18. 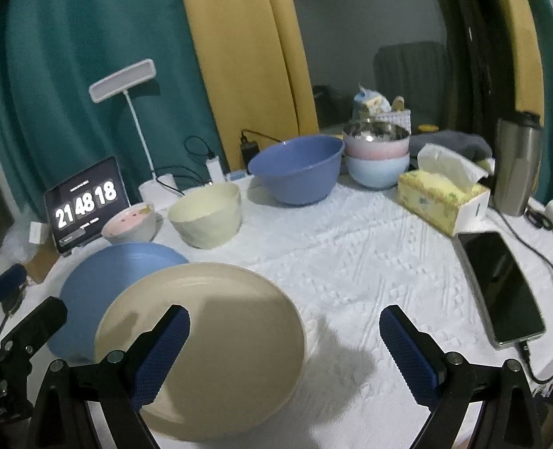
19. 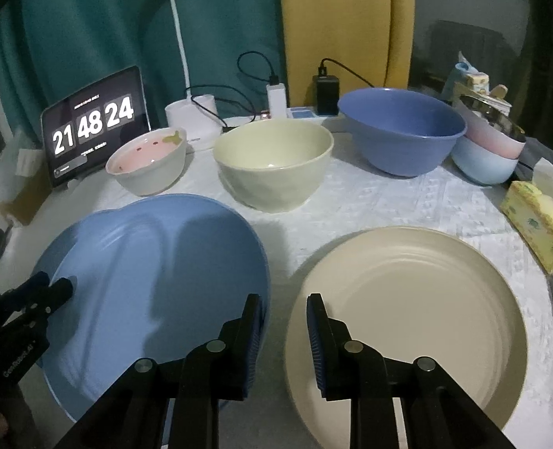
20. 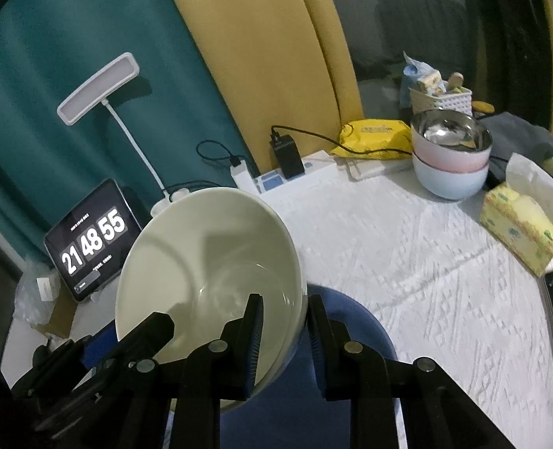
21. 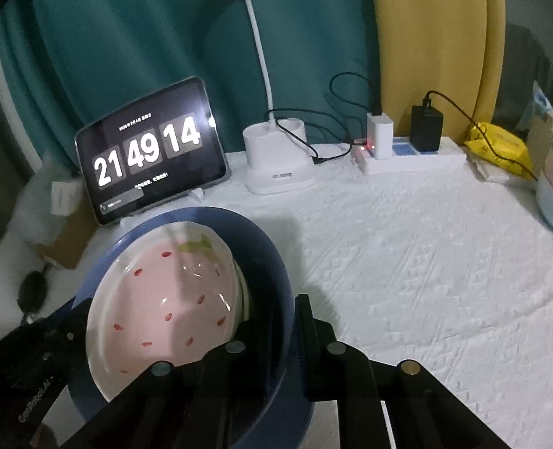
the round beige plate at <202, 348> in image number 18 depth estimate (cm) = 20
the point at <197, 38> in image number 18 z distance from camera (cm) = 38
